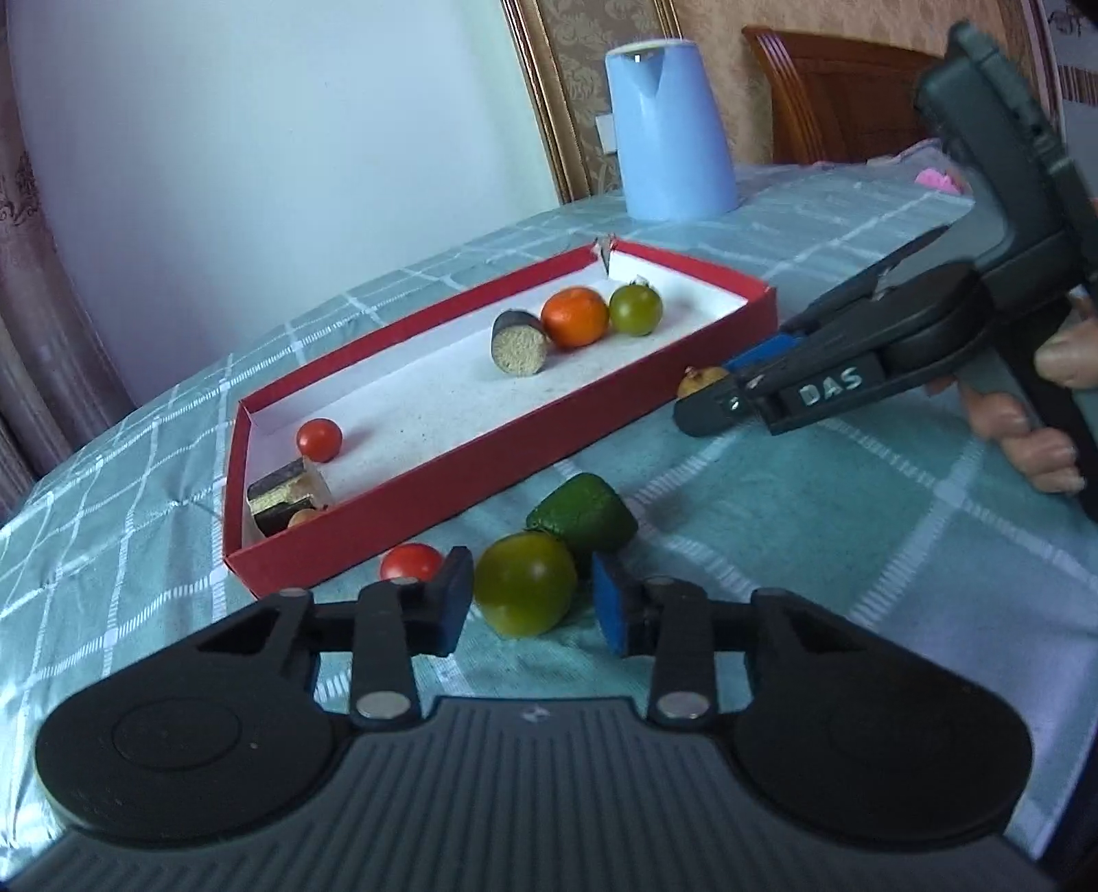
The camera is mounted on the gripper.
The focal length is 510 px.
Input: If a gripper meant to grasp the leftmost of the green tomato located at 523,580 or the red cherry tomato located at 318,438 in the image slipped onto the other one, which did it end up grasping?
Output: The green tomato.
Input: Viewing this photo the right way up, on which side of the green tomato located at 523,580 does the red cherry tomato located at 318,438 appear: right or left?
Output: Left.
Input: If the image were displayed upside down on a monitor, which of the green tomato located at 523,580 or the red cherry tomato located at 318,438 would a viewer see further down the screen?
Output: The red cherry tomato.
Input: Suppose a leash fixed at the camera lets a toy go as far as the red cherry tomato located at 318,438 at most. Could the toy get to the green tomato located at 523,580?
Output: Yes.
